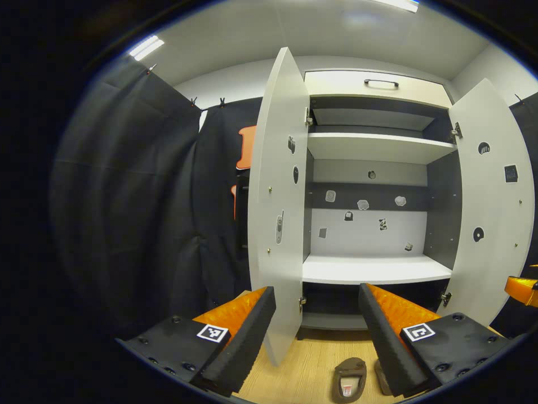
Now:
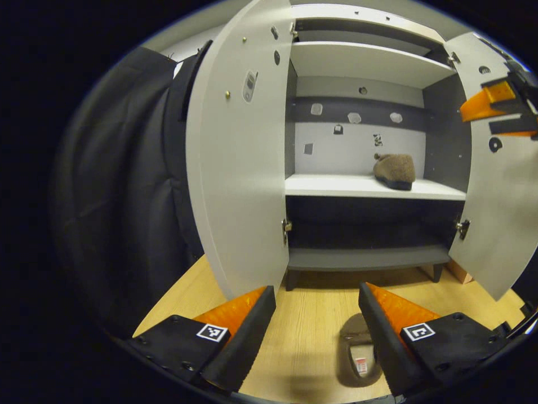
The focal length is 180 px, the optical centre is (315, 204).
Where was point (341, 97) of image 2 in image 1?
[352, 183]
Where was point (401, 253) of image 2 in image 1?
hidden
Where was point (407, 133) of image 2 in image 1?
[410, 215]
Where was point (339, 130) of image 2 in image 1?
[350, 216]
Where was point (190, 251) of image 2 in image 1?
[209, 298]
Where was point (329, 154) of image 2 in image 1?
[340, 239]
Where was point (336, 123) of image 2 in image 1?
[347, 210]
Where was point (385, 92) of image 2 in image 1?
[391, 175]
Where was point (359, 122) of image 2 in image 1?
[367, 208]
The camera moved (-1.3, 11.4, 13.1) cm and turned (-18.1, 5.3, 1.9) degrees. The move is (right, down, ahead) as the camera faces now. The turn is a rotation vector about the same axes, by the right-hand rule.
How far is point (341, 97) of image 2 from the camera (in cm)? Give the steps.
Same point in image 1: (352, 183)
Lens distortion: too large to triangulate
Estimated depth ≈ 54.4 cm
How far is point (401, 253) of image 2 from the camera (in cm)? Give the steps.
Same point in image 1: hidden, so can't triangulate
Estimated depth ≈ 44.5 cm
